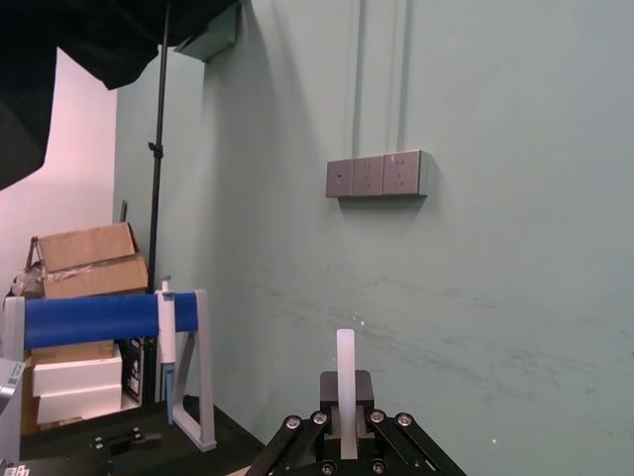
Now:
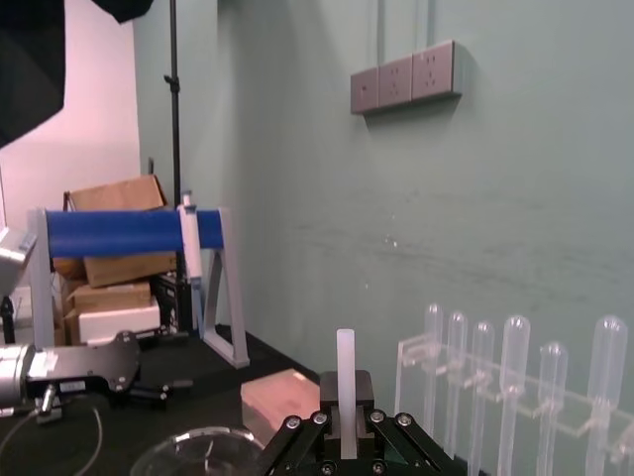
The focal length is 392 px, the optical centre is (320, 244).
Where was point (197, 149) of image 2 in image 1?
[174, 201]
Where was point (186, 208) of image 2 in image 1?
[164, 295]
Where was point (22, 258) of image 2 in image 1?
[12, 392]
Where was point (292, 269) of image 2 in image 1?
[262, 333]
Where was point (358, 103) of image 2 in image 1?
[333, 189]
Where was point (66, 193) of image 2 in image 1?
[34, 239]
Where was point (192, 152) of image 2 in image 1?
[169, 203]
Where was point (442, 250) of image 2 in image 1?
[406, 335]
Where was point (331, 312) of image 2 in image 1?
[298, 382]
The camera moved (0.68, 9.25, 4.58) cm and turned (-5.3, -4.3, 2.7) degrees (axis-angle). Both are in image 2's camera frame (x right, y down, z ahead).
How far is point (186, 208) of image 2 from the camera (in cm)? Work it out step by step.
Match in image 1: (164, 295)
Lens distortion: small
Without the rotation = (164, 295) rotated by (5.3, 4.3, -2.7) degrees = (200, 264)
Disparity in y = 264 − 208 = 56 px
Pixels from centre = 264 − 244 = 20 px
Depth = (focal length × move down − pixels from centre × move ahead) ÷ disparity = (392 × 9.25 − 20 × 4.58) ÷ 56 = (3626 − 91.6) ÷ 56 = 3534.4 ÷ 56 = 63.1 cm
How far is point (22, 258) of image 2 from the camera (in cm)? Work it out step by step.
Match in image 1: (12, 392)
Lens distortion: small
Without the rotation = (12, 392) rotated by (5.3, 4.3, -2.7) degrees = (71, 358)
Disparity in y = 358 − 258 = 100 px
Pixels from centre = 358 − 244 = 114 px
Depth = (focal length × move down − pixels from centre × move ahead) ÷ disparity = (392 × 9.25 − 114 × 4.58) ÷ 100 = (3626 − 522.12) ÷ 100 = 3103.88 ÷ 100 = 31.0 cm
